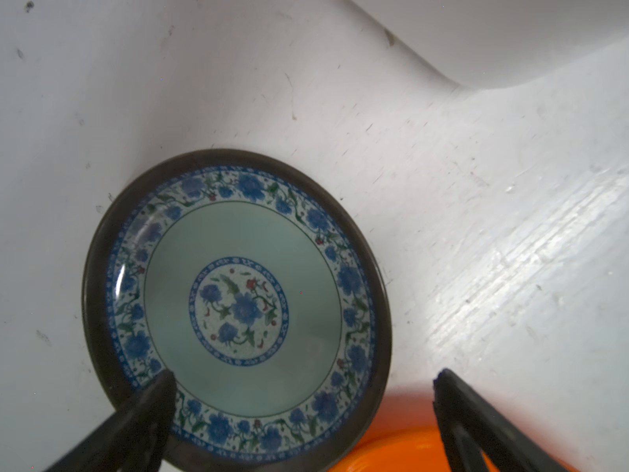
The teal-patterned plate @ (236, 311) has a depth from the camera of 135 mm.
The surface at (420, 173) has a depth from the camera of 116 mm.
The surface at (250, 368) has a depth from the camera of 138 mm.
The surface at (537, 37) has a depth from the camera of 101 mm.
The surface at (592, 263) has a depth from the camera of 113 mm.
